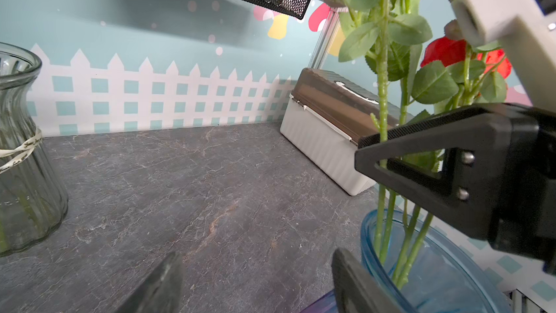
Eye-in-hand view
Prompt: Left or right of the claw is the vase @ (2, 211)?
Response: Left, judging by the image.

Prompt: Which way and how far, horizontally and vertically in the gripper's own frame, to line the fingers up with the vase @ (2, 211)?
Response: The gripper should go 10.8in left and 3.3in down.

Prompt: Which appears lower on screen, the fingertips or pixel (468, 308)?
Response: In the picture, pixel (468, 308) appears lower than the fingertips.

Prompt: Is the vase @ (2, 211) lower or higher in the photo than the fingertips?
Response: In the photo, the vase @ (2, 211) appears higher than the fingertips.

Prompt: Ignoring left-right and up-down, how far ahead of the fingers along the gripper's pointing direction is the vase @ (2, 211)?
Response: It's 4.6in.

